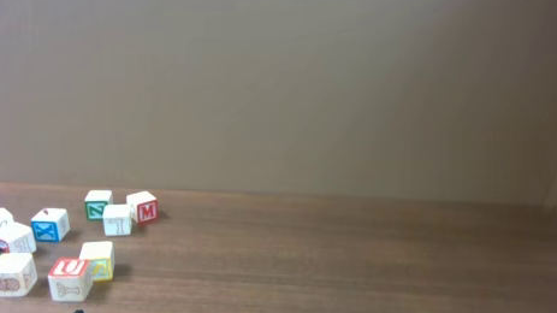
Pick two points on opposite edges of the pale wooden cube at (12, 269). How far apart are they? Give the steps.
Actual size ≈ 4.2 cm
Edge pixels: (12, 253), (12, 296)
Size in the image = 296 − 253 = 43 px
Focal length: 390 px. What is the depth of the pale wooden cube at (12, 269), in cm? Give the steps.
Depth = focal length × actual size ÷ size in the image = 390 × 4.2 ÷ 43 = 38.1 cm
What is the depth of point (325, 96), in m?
0.59
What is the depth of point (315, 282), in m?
0.44
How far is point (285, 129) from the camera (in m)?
0.61
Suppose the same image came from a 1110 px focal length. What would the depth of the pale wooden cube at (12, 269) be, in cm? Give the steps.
Depth = focal length × actual size ÷ size in the image = 1110 × 4.2 ÷ 43 = 108.4 cm
